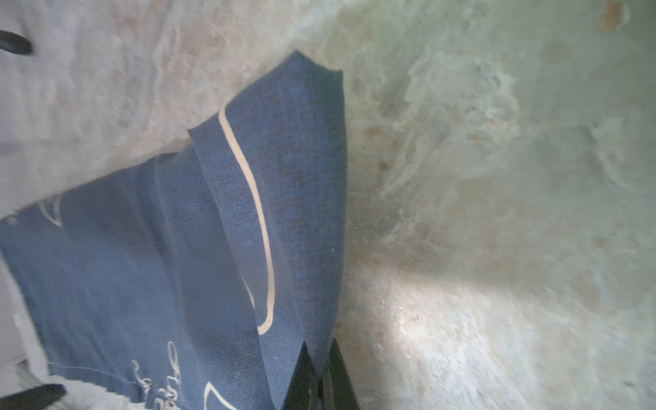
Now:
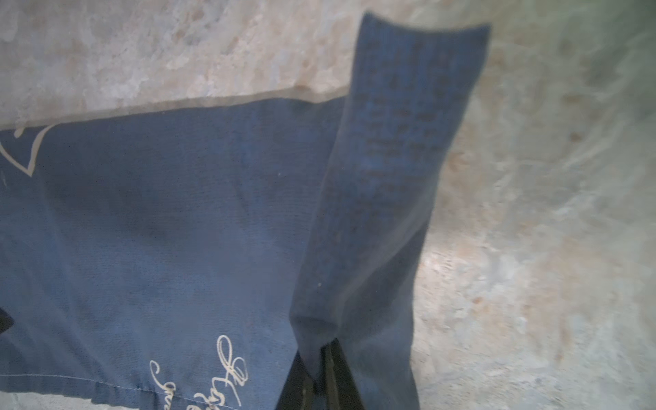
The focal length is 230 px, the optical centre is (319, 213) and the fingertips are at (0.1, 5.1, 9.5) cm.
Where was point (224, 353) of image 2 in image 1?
[172, 355]
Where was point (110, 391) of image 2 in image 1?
[116, 383]
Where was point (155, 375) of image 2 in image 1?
[136, 371]
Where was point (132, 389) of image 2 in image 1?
[127, 382]
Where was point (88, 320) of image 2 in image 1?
[99, 327]
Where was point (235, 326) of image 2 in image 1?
[175, 334]
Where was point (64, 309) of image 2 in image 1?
[88, 319]
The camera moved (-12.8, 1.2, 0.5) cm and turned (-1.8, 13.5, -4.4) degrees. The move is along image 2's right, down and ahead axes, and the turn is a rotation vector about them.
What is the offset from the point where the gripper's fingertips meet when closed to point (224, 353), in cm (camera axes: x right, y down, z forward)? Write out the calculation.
Same point in image 1: (172, 355)
Lens distortion: small
With the camera's turn undone = (172, 355) rotated by (1.8, -13.5, 4.4) degrees = (71, 359)
Disparity in x = 71 - 224 = -153 px
Pixels from centre = 71 - 319 = -248 px
Depth = (focal length * move right - pixels from centre * move ahead) / disparity = (230 * (-12.8) - (-248) * 0.5) / (-153) = (-2944 - (-124)) / (-153) = -2820 / (-153) = 18.4 cm
Right of the camera ≈ -7.6 cm
Down from the camera ≈ 10.4 cm
From the fingertips = (right, down, depth) - fingertips = (-7.6, 10.4, 18.4) - (0.1, 5.1, 9.5) = (-7.7, 5.3, 8.9) cm
Would the fingertips close on that exact spot? no
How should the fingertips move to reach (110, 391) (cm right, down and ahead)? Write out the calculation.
Same point in image 1: (116, 383)
Lens distortion: small
With the camera's turn undone = (116, 383) rotated by (1.8, -13.5, 4.4) degrees = (-18, 399)
Disparity in x = -18 - 110 = -128 px
Pixels from centre = -18 - 319 = -337 px
Depth = (focal length * move right - pixels from centre * move ahead) / disparity = (230 * (-12.8) - (-337) * 0.5) / (-128) = (-2944 - (-168.5)) / (-128) = -2775.5 / (-128) = 21.7 cm
Right of the camera ≈ -19.9 cm
Down from the camera ≈ 15.8 cm
From the fingertips = (right, down, depth) - fingertips = (-19.9, 15.8, 21.7) - (0.1, 5.1, 9.5) = (-20.0, 10.7, 12.2) cm
Would the fingertips close on that exact spot? no
